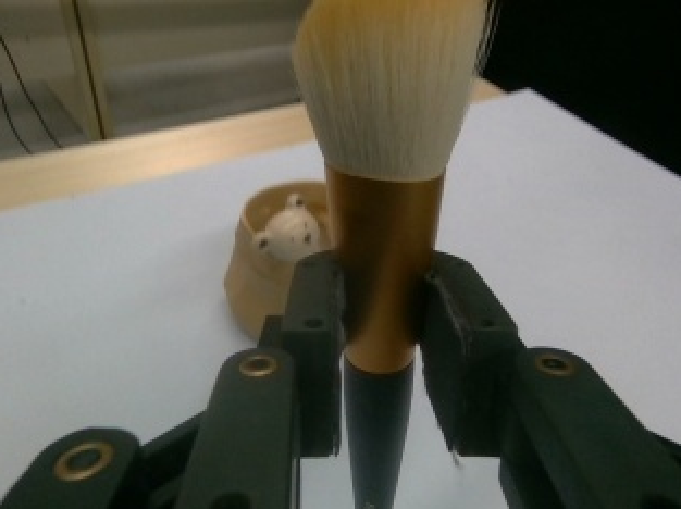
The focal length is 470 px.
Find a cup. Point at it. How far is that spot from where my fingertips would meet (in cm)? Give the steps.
Where the fingertips would meet: pixel (375, 292), depth: about 11.4 cm
Cup: pixel (257, 279), depth: about 26.6 cm
Forward = object depth - fingertip depth = 26.6 - 11.4 = 15.2 cm
Right of the fingertips: about -5.3 cm
Down from the fingertips: about 0.3 cm
Total distance = sqrt(forward^2 + right^2 + down^2) = sqrt(15.2^2 + (-5.3)^2 + 0.3^2) = 16.1 cm
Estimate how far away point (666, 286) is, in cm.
41.2
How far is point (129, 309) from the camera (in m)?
0.301
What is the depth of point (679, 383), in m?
0.335
